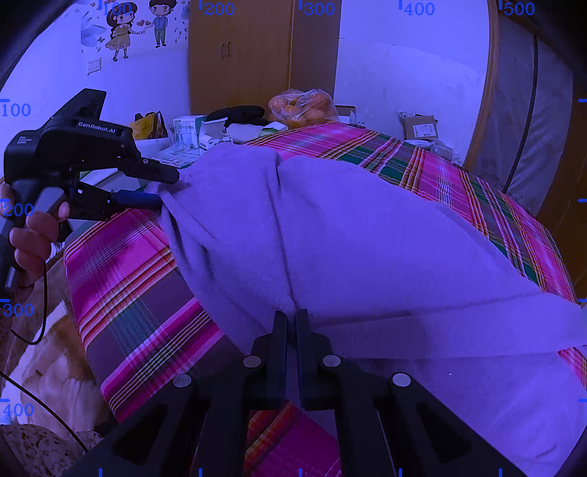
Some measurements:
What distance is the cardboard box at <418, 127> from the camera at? 37.9 in
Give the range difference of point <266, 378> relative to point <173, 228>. -4.3 in
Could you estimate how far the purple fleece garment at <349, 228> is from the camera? 6.1 in
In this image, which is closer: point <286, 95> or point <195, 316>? point <195, 316>
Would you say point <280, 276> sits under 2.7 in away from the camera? no
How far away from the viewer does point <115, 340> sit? 4.7 in
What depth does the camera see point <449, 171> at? 15.8 in
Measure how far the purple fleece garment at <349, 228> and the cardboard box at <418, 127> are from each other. 50.2 in
